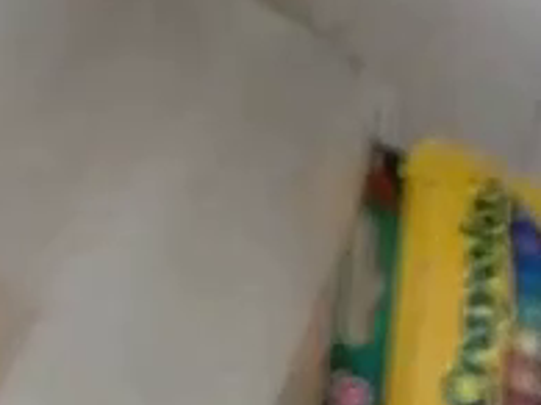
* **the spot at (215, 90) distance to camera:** 0.19 meters
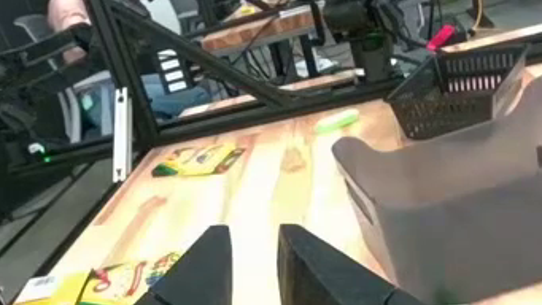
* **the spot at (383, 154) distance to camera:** 0.42 meters
